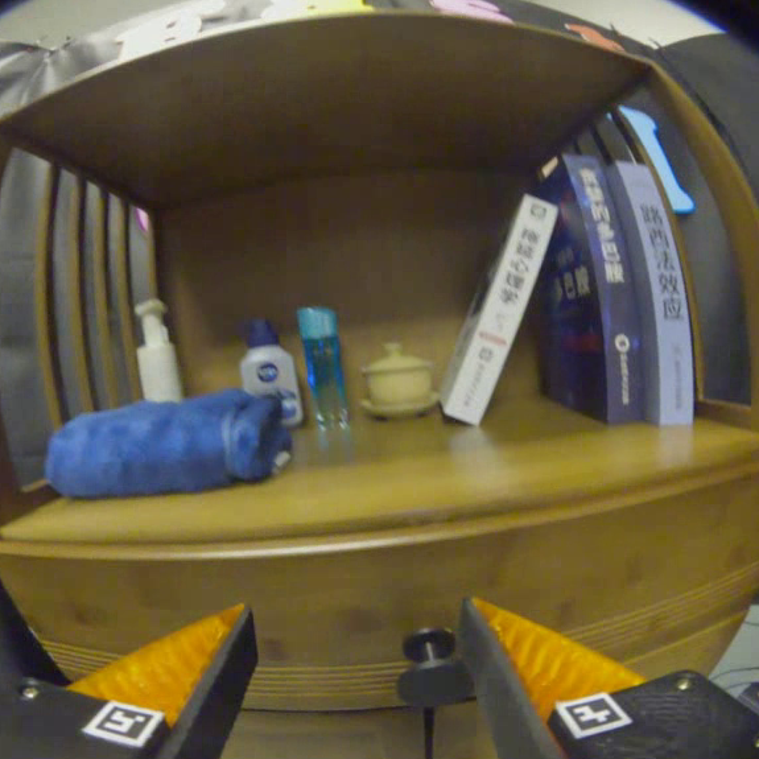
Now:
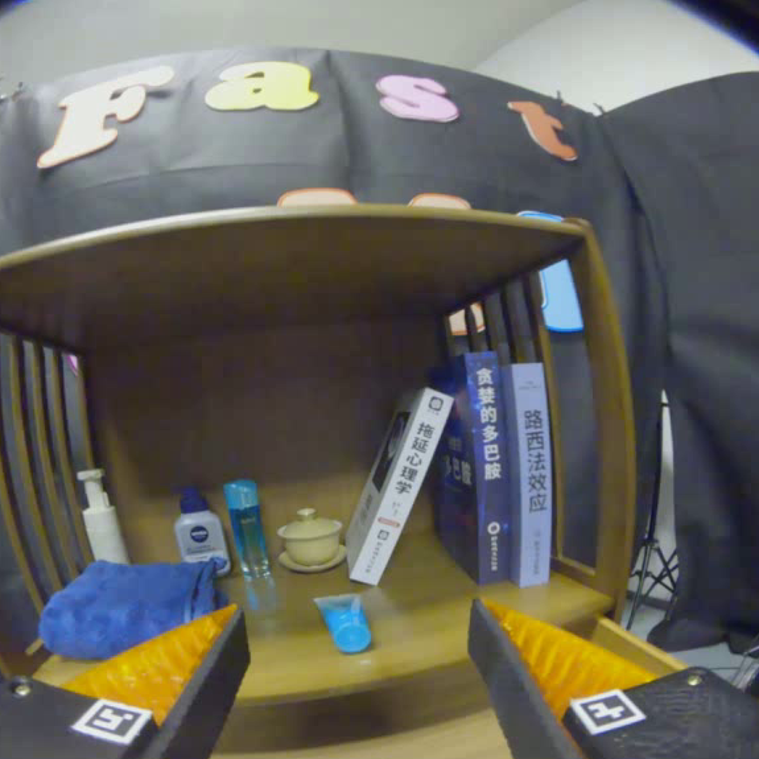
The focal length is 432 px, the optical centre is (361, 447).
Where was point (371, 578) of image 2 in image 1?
[471, 414]
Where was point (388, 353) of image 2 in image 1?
[481, 202]
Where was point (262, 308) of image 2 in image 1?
[342, 141]
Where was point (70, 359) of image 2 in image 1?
[139, 213]
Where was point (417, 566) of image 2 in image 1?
[527, 414]
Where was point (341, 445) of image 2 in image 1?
[433, 292]
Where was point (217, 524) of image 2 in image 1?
[289, 363]
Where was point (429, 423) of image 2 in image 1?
[533, 229]
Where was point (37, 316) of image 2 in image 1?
[103, 147]
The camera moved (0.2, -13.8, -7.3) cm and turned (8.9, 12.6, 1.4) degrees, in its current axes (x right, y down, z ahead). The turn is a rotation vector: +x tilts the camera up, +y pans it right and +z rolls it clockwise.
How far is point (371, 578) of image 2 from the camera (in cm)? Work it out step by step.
Match in image 1: (471, 414)
Lens distortion: too large to triangulate
Depth by eye ≈ 45.1 cm
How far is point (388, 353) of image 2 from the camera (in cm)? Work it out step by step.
Match in image 1: (481, 202)
Lens distortion: too large to triangulate
Depth by eye ≈ 61.8 cm
